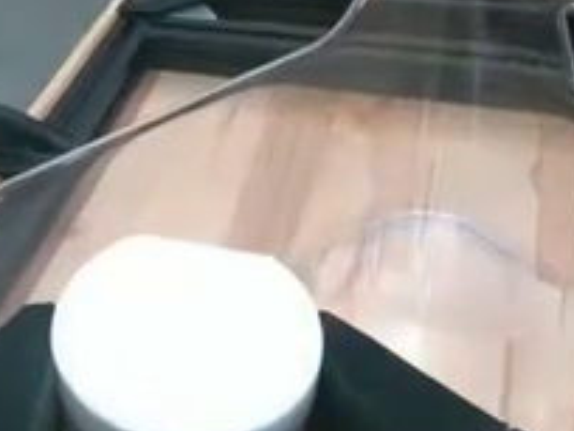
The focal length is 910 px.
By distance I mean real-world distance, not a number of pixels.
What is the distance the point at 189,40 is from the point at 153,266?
0.353 metres

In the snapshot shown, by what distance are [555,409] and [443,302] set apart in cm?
5.2

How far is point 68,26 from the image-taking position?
215.8cm

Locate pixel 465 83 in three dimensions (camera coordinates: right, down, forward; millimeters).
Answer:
(76, -58, 418)

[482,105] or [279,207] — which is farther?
[482,105]

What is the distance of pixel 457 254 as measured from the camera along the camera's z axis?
1.144ft

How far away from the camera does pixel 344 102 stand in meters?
0.422

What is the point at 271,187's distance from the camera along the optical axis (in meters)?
0.376

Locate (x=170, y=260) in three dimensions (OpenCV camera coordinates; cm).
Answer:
(-1.3, 0.5, 9.9)

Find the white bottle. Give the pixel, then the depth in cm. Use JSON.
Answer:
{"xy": [187, 364], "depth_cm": 8.9}

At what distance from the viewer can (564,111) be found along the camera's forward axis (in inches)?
16.40

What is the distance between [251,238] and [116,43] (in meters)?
0.141

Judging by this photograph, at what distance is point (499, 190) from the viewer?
0.377 metres

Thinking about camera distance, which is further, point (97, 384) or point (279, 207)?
point (279, 207)

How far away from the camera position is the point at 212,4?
0.460 m

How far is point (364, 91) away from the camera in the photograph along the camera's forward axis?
427 mm

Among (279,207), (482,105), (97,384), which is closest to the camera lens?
(97,384)

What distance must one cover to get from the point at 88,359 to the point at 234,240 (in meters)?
0.264
